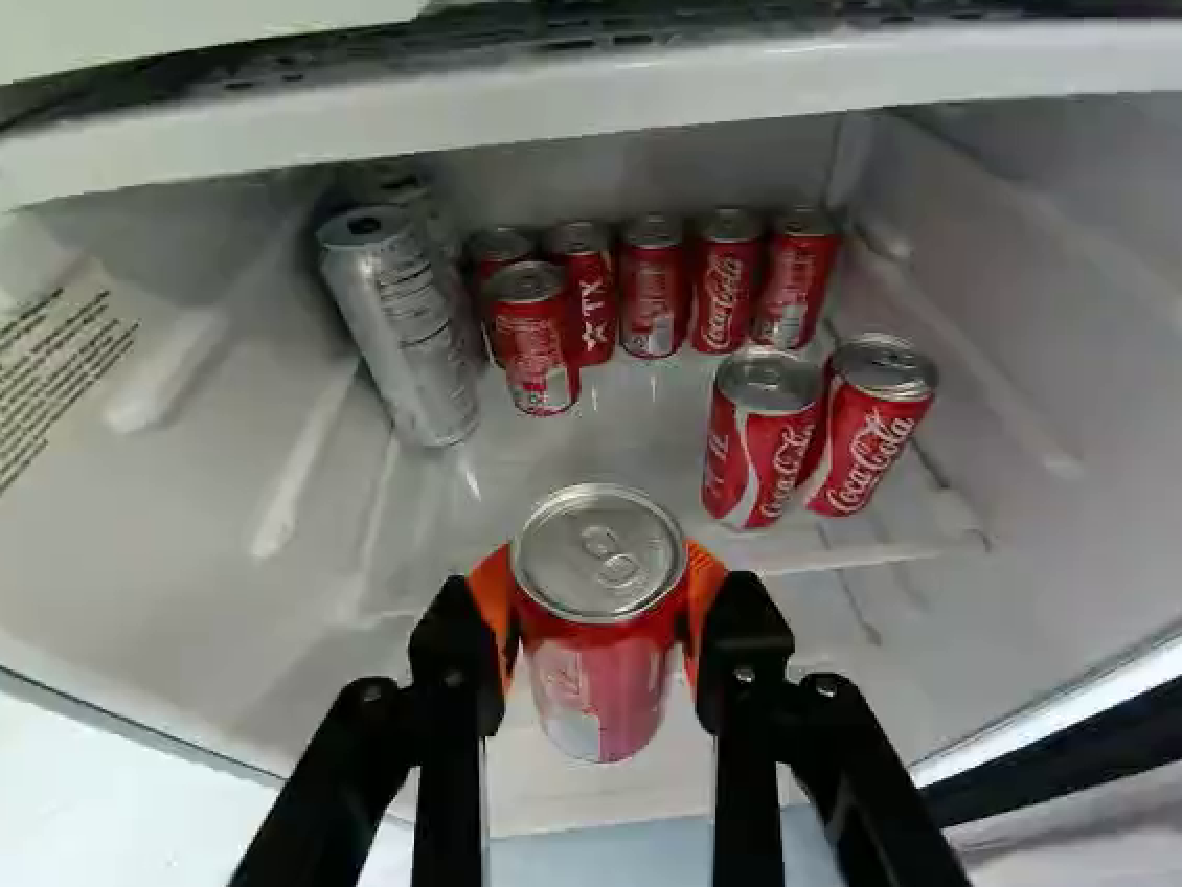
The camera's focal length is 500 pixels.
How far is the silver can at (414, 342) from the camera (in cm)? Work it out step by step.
True size ≈ 15.8 cm
Opposite edges: (351, 211), (460, 437)
Size in pixels = sqrt((460 - 351)^2 + (437 - 211)^2) = 251 px
Distance from the camera = focal length * true size / size in pixels = 500 * 15.8 / 251 = 31.5 cm
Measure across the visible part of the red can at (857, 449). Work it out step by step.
True size ≈ 10.9 cm
Opposite edges: (835, 516), (895, 337)
Size in pixels = sqrt((895 - 835)^2 + (516 - 337)^2) = 189 px
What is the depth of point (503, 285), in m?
0.341
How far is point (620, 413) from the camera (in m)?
0.426
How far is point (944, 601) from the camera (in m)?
0.349
